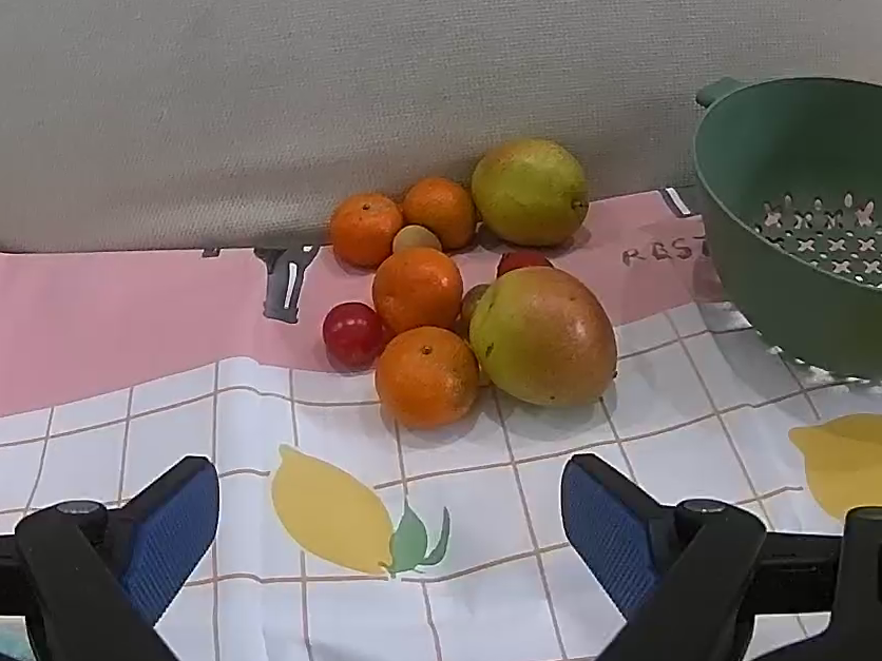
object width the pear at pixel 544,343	6.2cm
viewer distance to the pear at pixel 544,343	32.1cm
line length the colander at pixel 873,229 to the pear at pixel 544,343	24.3cm
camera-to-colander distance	40.6cm
